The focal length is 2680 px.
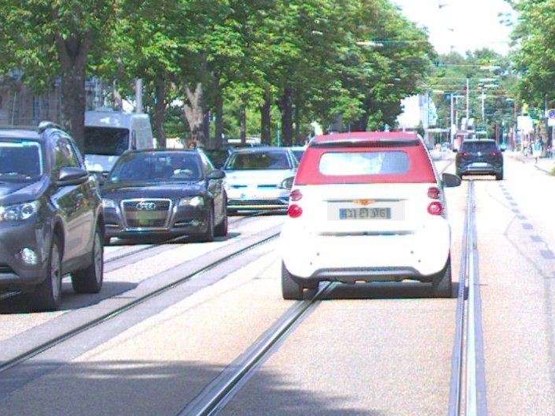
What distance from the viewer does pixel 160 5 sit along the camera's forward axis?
68.1 metres

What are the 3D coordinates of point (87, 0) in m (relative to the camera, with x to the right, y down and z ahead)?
(-4.11, -4.46, 58.40)

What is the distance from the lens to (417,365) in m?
17.5

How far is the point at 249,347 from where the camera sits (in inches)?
757

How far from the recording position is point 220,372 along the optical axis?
17156mm

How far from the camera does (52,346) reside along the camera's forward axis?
1950 centimetres

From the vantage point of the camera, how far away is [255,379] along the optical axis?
55.0 ft

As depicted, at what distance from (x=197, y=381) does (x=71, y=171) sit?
8295 millimetres

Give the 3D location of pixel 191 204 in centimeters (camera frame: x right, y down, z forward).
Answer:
(-126, -5, 3940)

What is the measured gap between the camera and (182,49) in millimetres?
80301

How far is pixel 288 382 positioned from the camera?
16.5 metres

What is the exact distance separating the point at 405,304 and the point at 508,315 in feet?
5.25

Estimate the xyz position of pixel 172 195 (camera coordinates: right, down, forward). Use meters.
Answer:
(-1.53, -0.18, 39.36)

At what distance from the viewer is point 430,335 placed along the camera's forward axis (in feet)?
65.9
